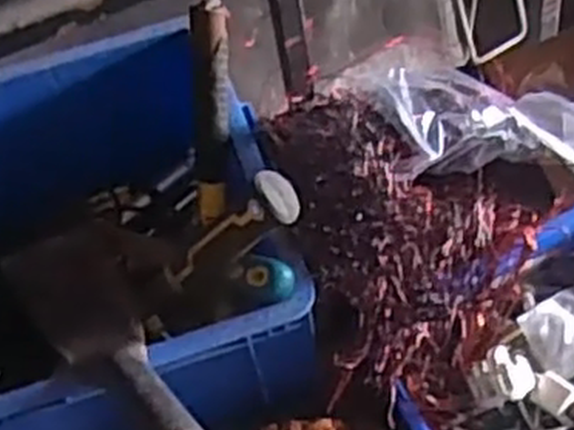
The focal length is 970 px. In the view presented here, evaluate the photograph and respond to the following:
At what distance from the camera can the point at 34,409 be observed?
71.2 cm

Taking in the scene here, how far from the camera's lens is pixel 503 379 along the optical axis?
2.492 feet

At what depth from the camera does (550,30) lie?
1335 mm

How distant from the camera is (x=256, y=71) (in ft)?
4.186

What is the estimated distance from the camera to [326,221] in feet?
2.475

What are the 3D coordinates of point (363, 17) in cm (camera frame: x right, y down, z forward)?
(11.6, -29.7, 145.7)

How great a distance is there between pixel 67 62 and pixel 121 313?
306 millimetres

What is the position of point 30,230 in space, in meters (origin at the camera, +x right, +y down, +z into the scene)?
(-0.264, 0.016, 1.023)

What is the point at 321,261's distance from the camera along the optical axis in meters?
0.764

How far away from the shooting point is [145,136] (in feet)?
3.408

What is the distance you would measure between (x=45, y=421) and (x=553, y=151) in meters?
0.525

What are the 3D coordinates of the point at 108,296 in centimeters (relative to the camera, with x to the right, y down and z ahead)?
(-14.0, 6.5, 77.7)

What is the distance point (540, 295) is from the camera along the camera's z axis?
2.680 ft

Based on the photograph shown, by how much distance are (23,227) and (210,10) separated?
0.372 m

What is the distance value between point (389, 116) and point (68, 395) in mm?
355

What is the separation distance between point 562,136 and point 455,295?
0.224 metres

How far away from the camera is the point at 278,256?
73.1 centimetres
